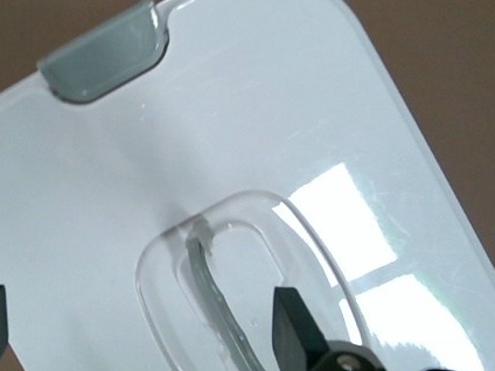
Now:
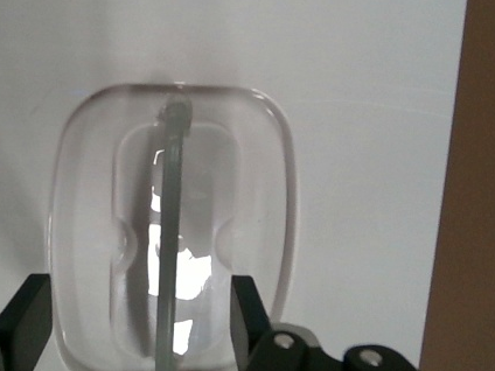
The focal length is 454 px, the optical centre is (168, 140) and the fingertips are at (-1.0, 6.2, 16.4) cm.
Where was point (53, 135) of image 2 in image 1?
[133, 292]
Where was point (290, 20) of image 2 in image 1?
[241, 130]
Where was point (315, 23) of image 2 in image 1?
[260, 122]
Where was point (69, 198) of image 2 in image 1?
[168, 327]
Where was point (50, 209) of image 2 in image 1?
[159, 339]
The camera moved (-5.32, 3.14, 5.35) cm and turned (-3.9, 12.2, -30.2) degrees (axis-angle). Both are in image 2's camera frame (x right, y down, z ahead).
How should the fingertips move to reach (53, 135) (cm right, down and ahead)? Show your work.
Match in image 1: (133, 292)
Lens distortion: small
Without the rotation = (133, 292) rotated by (3.9, -12.2, 30.2) degrees = (-29, 202)
Shift in x = -29 - 53 = -82 px
Pixels from centre = -29 - 168 = -197 px
Depth = (focal length · move right - pixels from centre · move ahead) / shift = (454 · (-5.32) - (-197) · 5.35) / (-82) = (-2415.28 - (-1053.95)) / (-82) = -1361.33 / (-82) = 16.6 cm
Right of the camera = (x - centre x) · depth / focal length = (53 - 168) · 16.6 / 454 = -4.2 cm
Down from the camera = (y - centre y) · depth / focal length = (135 - 140) · 16.6 / 454 = -0.2 cm
From the fingertips = (right, down, depth) - fingertips = (-4.2, -0.2, 16.6) - (-1.0, 6.2, 16.4) = (-3.2, -6.4, 0.2) cm
Would the fingertips close on that exact spot? no
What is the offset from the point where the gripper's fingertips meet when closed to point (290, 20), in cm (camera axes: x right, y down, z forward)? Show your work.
Match in image 1: (241, 130)
Lens distortion: small
Without the rotation = (241, 130) rotated by (3.9, -12.2, 30.2) degrees = (151, 114)
Shift in x = 151 - 290 = -139 px
Pixels from centre = 151 - 168 = -17 px
Depth = (focal length · move right - pixels from centre · move ahead) / shift = (454 · (-5.32) - (-17) · 5.35) / (-139) = (-2415.28 - (-90.95)) / (-139) = -2324.33 / (-139) = 16.7 cm
Right of the camera = (x - centre x) · depth / focal length = (290 - 168) · 16.7 / 454 = 4.5 cm
Down from the camera = (y - centre y) · depth / focal length = (20 - 140) · 16.7 / 454 = -4.4 cm
From the fingertips = (right, down, depth) - fingertips = (4.5, -4.4, 16.7) - (-1.0, 6.2, 16.4) = (5.5, -10.6, 0.3) cm
Would the fingertips close on that exact spot? no
